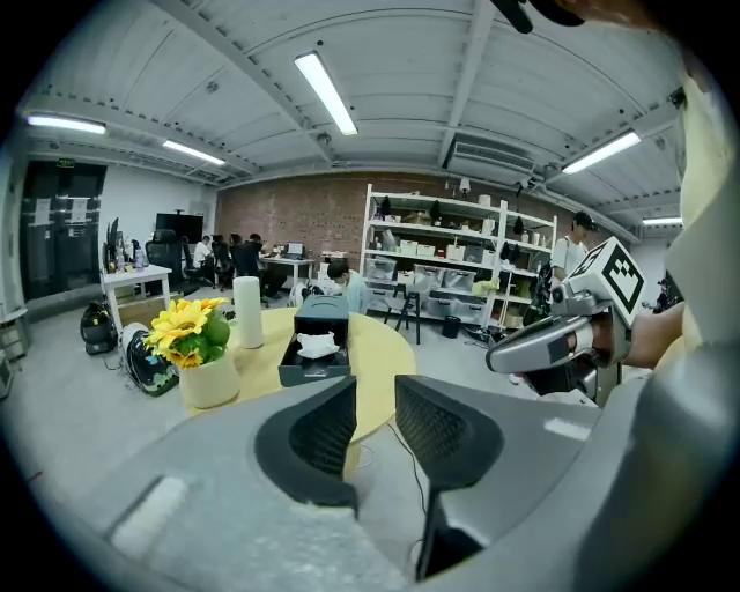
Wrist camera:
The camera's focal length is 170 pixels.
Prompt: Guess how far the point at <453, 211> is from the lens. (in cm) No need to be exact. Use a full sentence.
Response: The distance from the camera to the point at <453, 211> is 243 centimetres.

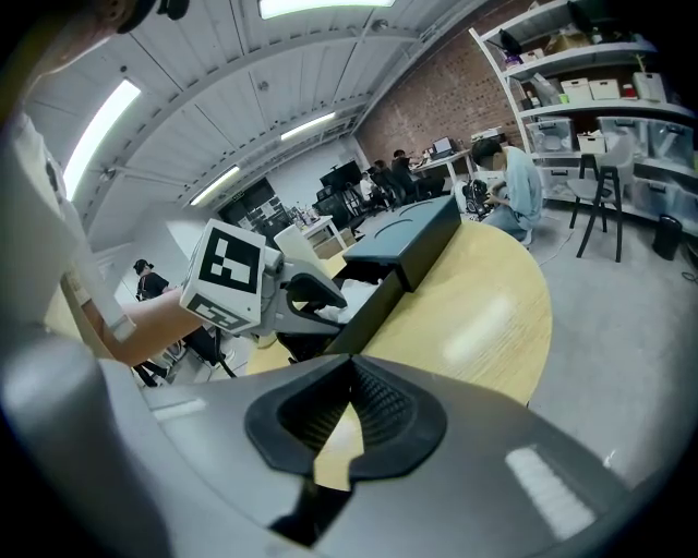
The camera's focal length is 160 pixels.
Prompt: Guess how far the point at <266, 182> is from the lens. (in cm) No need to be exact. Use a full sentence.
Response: The distance from the camera to the point at <266, 182> is 376 centimetres.

